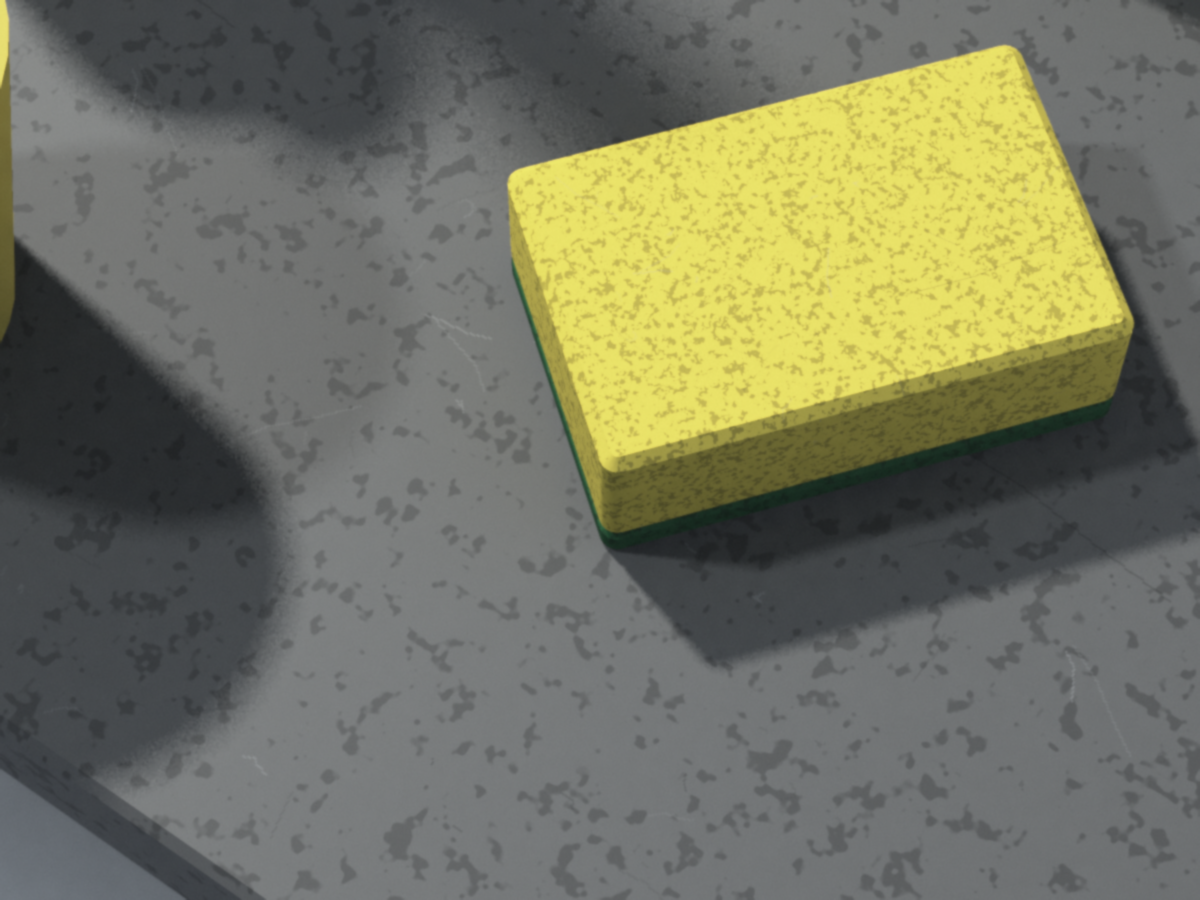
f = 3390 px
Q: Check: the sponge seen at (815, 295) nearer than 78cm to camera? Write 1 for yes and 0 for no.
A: 1
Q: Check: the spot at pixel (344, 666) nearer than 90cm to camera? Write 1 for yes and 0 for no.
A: 1
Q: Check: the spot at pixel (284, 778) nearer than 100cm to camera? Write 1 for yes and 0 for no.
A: 1
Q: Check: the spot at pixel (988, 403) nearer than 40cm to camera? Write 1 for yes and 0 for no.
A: 0
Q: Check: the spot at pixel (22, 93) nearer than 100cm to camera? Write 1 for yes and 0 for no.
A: 1
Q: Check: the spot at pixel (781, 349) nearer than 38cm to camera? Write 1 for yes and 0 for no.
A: 0
